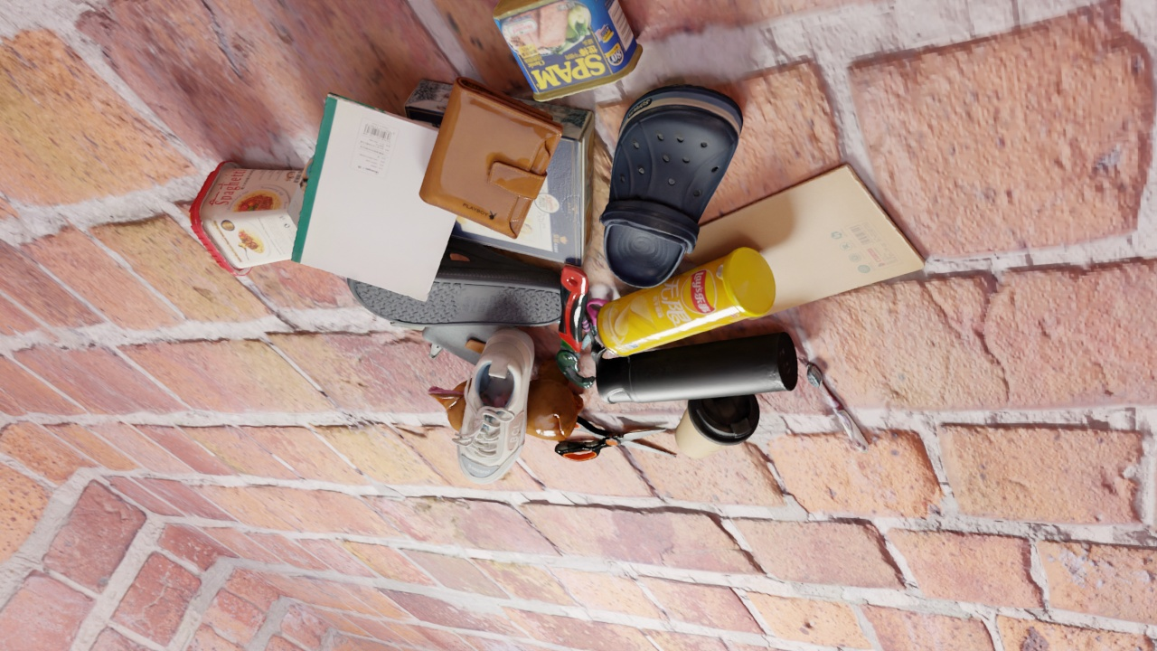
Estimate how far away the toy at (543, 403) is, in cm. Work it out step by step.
Edges: (450, 425), (577, 394)
Actual size across the view ≈ 18.5 cm
Size in pixels = √((577 − 450)² + (425 − 394)²) = 131 px
Focal length ≈ 830 px
Distance = focal length × actual size / size in pixels = 830 × 18.5 / 131 = 117.2 cm
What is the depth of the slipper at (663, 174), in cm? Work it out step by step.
Edges: (701, 86), (622, 282)
Actual size across the view ≈ 20.1 cm
Size in pixels = √((701 − 622)² + (282 − 86)²) = 211 px
Distance = focal length × actual size / size in pixels = 830 × 20.1 / 211 = 79.1 cm
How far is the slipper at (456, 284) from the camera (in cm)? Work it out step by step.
Edges: (347, 283), (561, 282)
Actual size across the view ≈ 25.5 cm
Size in pixels = √((561 − 347)² + (283 − 282)²) = 214 px
Distance = focal length × actual size / size in pixels = 830 × 25.5 / 214 = 98.9 cm
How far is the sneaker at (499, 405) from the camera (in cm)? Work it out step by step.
Edges: (513, 329), (479, 483)
Actual size across the view ≈ 20.3 cm
Size in pixels = √((513 − 479)² + (483 − 329)²) = 158 px
Distance = focal length × actual size / size in pixels = 830 × 20.3 / 158 = 106.6 cm
